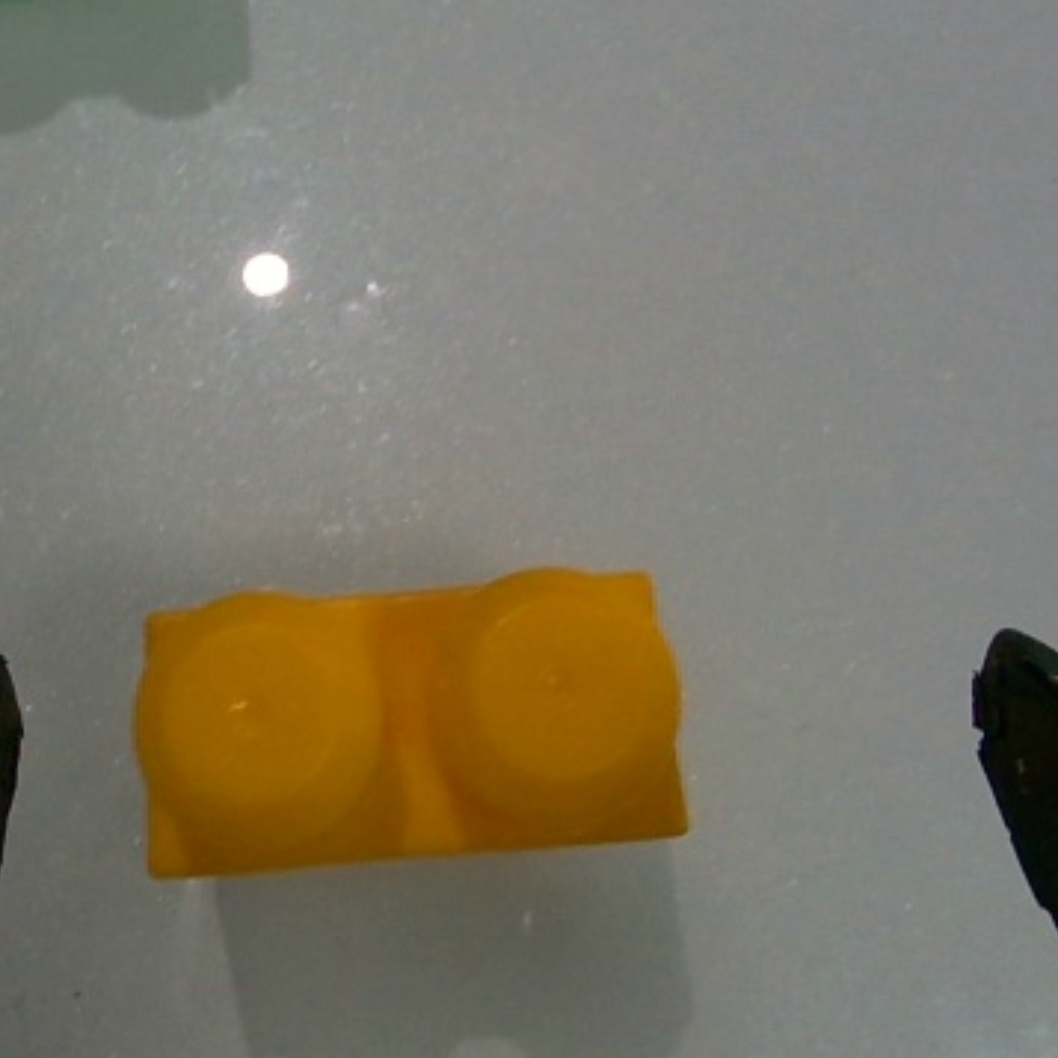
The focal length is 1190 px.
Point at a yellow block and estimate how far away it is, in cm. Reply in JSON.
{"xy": [416, 724], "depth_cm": 13.7}
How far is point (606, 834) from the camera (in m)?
0.129
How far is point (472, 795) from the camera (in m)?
0.131
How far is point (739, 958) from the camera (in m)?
0.174
